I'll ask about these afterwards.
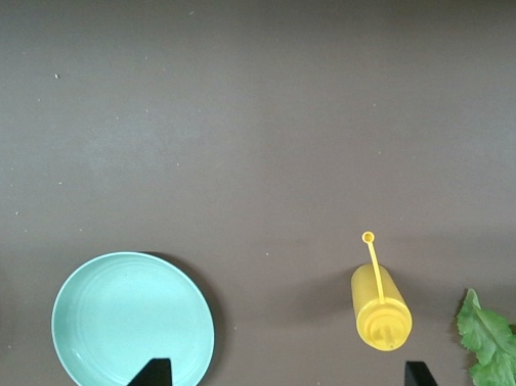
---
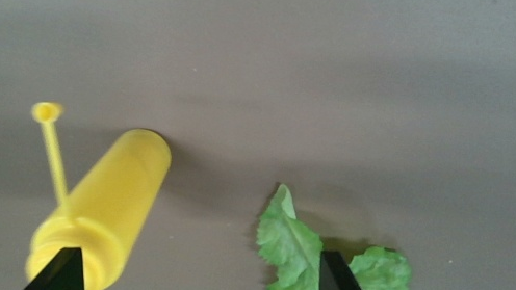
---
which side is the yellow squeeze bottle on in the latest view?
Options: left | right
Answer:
left
